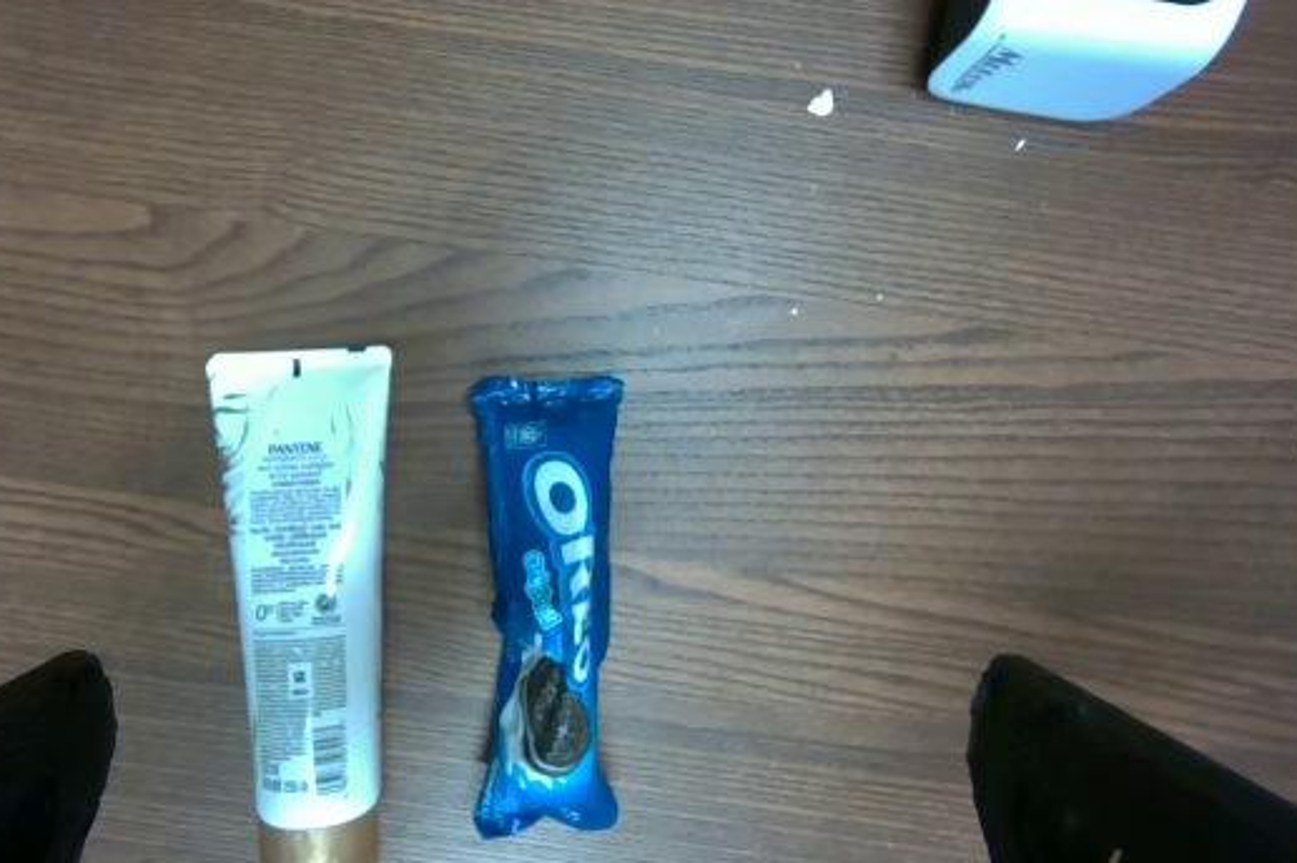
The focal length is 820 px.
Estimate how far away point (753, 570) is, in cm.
35.9
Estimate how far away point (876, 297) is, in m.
0.354
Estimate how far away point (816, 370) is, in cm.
35.5
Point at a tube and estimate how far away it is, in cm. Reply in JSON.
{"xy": [302, 400], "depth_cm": 33.8}
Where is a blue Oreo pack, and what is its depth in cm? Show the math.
Location: (545, 422)
Opposite edges: (548, 382), (550, 814)
Span in the image = sqrt((550 - 548)^2 + (814 - 382)^2) = 432 px
Actual span ≈ 17.5 cm
Depth = focal length * actual span / span in the image = 820 * 17.5 / 432 = 33.2 cm
